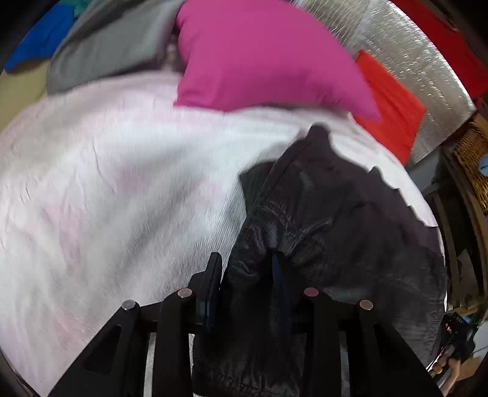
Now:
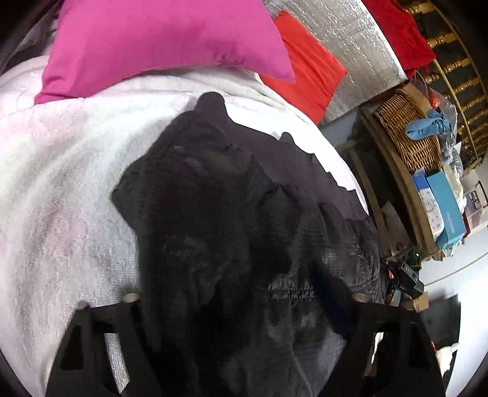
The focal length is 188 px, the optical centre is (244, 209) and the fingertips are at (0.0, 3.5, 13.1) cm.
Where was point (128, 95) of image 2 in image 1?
[254, 119]
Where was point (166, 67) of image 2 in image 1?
[281, 102]
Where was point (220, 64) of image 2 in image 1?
[321, 103]
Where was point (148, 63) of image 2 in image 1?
[268, 96]
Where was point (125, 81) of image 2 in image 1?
[249, 107]
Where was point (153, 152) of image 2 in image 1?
[281, 161]
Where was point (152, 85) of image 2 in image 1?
[270, 114]
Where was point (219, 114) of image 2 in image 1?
[325, 142]
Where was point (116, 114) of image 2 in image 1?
[248, 130]
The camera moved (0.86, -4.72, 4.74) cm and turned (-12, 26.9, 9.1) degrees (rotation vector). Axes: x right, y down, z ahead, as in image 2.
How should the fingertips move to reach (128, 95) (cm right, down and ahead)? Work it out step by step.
Same point in image 1: (254, 119)
Lens distortion: too large to triangulate
Estimated depth ≈ 14.0 cm
Right of the camera ≈ -12.0 cm
Down from the camera ≈ -11.8 cm
Offset = (right, down, depth) − fingertips = (-12.0, -11.8, 14.0) − (0.0, 3.5, 13.1) = (-12.0, -15.3, 0.9) cm
If I closed now, would that point be between the fingertips? no
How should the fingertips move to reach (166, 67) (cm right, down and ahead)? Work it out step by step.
Same point in image 1: (281, 102)
Lens distortion: too large to triangulate
Estimated depth ≈ 15.9 cm
Right of the camera ≈ -9.2 cm
Down from the camera ≈ -16.6 cm
Offset = (right, down, depth) − fingertips = (-9.2, -16.6, 15.9) − (0.0, 3.5, 13.1) = (-9.2, -20.1, 2.8) cm
If I closed now, would that point be between the fingertips? no
